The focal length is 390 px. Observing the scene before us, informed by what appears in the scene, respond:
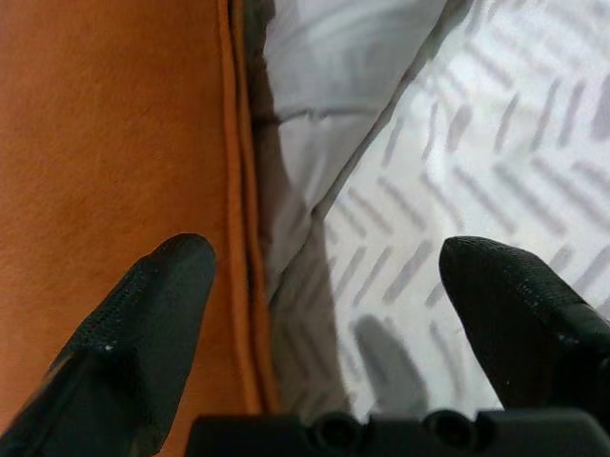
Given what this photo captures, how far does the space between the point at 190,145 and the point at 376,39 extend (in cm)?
10.3

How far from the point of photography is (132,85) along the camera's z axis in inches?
6.67

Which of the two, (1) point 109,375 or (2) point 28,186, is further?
(2) point 28,186

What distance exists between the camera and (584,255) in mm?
139

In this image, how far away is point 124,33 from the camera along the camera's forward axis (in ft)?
0.565

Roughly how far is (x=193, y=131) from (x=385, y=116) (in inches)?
3.89

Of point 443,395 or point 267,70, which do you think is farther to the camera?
point 267,70

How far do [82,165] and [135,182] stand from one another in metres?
0.024

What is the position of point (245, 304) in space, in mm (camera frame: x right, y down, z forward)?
(-24, 31, 154)

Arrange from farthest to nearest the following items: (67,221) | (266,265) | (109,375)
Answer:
(266,265) > (67,221) > (109,375)

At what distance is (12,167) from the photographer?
0.527 ft

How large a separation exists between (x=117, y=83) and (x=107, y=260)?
78mm

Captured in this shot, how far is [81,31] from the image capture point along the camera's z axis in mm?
171

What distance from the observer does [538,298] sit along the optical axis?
0.226ft

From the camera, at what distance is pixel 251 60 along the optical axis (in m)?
0.223

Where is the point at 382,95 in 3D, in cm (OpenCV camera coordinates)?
(4.0, -6.7, 19.7)

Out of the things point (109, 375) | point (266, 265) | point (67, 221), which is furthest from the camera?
point (266, 265)

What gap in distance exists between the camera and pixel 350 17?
190mm

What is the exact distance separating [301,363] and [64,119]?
16.3 centimetres

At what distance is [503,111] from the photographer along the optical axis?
169 mm

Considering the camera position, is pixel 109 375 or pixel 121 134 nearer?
pixel 109 375

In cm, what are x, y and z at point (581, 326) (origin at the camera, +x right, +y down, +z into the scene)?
(4.4, 1.6, 6.2)
